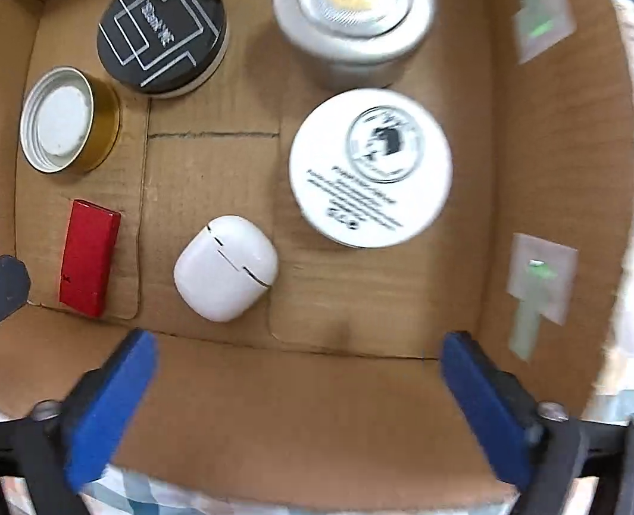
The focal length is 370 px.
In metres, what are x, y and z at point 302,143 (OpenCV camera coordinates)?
(-0.006, -0.045, 0.141)

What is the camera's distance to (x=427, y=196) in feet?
0.463

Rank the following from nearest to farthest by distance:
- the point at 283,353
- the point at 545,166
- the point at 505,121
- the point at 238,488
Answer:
the point at 238,488 → the point at 545,166 → the point at 505,121 → the point at 283,353

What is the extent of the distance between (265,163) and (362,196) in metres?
0.065

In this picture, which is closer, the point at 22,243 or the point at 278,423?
the point at 278,423

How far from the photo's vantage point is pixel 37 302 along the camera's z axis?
204 millimetres

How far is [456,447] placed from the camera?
0.130m

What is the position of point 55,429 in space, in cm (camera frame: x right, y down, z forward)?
(-5.9, 4.1, 6.1)

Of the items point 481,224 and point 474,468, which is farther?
point 481,224

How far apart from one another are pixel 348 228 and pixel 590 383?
11.3cm

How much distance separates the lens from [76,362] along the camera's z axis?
0.521 feet

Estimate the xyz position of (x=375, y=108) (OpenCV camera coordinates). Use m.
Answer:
(0.024, -0.059, 0.137)

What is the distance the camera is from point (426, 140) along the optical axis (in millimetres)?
138

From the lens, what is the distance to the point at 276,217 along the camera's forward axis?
0.615ft

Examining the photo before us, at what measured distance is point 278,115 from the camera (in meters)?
0.178

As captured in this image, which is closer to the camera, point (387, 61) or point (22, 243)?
point (387, 61)

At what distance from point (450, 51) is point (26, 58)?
275 millimetres

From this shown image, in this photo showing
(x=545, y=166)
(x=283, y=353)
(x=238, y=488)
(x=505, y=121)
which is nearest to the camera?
(x=238, y=488)

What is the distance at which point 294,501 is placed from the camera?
10.4cm

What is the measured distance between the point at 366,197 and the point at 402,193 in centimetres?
1.5

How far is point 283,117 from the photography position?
17.8cm

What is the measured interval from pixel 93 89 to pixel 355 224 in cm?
15.1
